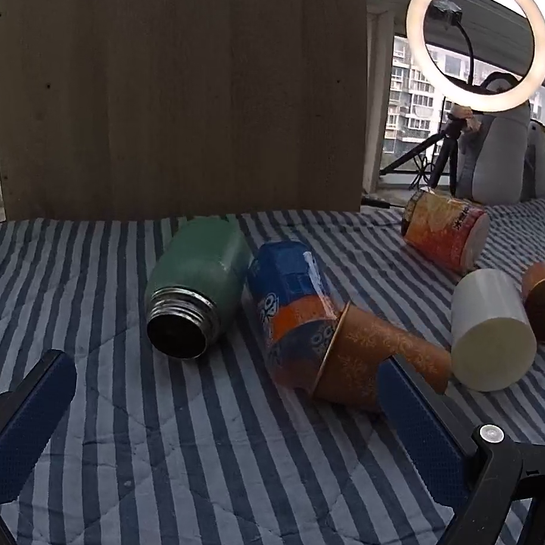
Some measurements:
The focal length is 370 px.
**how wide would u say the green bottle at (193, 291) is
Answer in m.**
0.071 metres

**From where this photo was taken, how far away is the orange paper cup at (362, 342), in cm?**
20.7 centimetres

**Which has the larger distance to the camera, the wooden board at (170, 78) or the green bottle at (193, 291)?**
the wooden board

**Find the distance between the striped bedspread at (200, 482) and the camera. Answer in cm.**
17.9 centimetres

